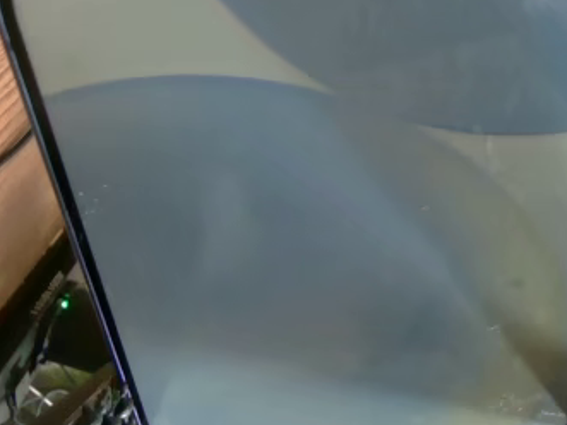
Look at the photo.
Along its own axes, the gripper should go toward the phone by 0.005 m right and 0.055 m up.
The depth of the phone is 0.062 m.
